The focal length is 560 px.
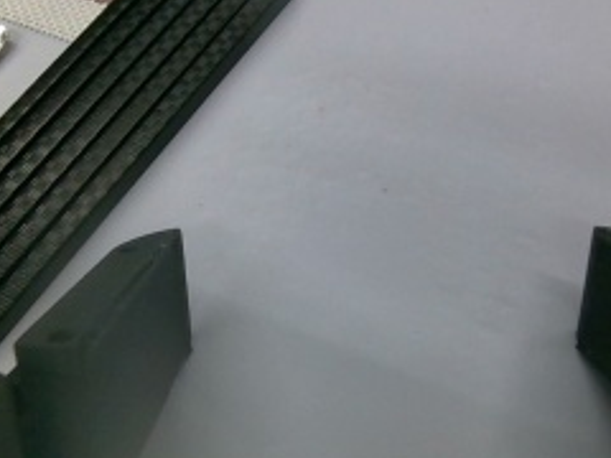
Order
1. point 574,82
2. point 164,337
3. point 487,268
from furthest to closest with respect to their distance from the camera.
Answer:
1. point 574,82
2. point 487,268
3. point 164,337

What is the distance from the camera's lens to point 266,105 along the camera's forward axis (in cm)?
13.2

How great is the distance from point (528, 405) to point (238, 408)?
5.2cm

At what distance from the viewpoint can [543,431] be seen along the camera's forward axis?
0.09 metres

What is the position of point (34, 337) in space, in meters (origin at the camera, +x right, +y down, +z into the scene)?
(-0.030, 0.012, 0.062)

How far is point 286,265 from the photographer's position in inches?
4.42

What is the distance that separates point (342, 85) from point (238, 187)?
0.04 m

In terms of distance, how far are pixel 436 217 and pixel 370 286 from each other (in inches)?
0.83

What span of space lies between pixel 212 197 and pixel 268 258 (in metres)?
0.02

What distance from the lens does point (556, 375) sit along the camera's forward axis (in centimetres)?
9.9

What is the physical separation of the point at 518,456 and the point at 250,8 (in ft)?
0.39

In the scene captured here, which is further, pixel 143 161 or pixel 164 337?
pixel 143 161

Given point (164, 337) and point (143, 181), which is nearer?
point (164, 337)

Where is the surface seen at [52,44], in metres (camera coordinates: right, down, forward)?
(-0.065, -0.047, 0.144)

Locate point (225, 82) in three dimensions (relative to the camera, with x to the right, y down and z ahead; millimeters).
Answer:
(-19, -36, 136)

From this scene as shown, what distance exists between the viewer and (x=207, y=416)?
10.0 centimetres

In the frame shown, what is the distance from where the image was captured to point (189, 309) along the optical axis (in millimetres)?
106

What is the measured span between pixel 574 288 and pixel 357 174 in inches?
1.98

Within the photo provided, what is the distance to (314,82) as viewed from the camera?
0.440 feet

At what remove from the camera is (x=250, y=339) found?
106mm

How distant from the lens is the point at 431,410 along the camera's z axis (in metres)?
0.10

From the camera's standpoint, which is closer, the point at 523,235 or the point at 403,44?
the point at 523,235

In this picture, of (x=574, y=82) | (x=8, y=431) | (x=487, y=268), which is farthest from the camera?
(x=574, y=82)
